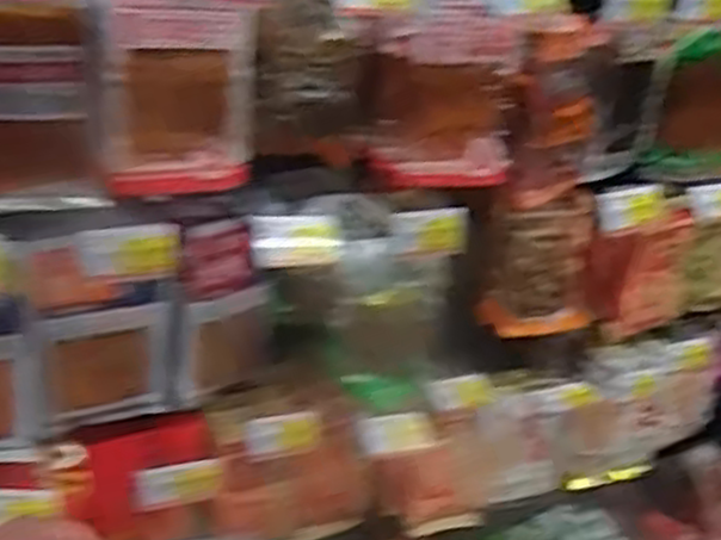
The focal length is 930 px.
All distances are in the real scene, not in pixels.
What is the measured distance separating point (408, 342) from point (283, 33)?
0.474 m

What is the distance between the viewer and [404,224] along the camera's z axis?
1.183 metres

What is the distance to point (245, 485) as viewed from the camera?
56.08 inches

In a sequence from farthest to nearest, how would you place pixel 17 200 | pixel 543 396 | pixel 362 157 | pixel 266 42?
pixel 543 396 > pixel 362 157 > pixel 266 42 > pixel 17 200

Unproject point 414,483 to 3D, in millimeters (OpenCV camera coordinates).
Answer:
(90, 356, 1540)

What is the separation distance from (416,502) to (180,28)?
0.867m

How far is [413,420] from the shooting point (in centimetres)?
138.7

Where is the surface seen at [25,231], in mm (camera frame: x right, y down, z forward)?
(-389, -44, 1064)

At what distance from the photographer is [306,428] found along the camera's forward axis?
1.352m

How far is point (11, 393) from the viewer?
1106 millimetres

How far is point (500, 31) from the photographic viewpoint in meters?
1.236

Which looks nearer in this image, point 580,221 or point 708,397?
point 580,221

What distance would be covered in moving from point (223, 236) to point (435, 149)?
0.314 meters

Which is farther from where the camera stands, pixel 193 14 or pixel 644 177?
pixel 644 177

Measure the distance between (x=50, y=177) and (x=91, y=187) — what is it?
4.9 cm

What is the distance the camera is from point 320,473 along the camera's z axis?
1.480m

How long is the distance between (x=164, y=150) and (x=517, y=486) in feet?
3.120

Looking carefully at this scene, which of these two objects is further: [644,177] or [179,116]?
[644,177]

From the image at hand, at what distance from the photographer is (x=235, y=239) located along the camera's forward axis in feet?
4.075

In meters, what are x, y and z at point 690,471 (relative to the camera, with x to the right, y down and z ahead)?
(0.736, 0.450, 2.087)

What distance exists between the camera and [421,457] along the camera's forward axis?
1552 millimetres

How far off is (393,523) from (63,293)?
841mm

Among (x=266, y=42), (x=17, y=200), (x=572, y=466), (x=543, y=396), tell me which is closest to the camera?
(x=17, y=200)
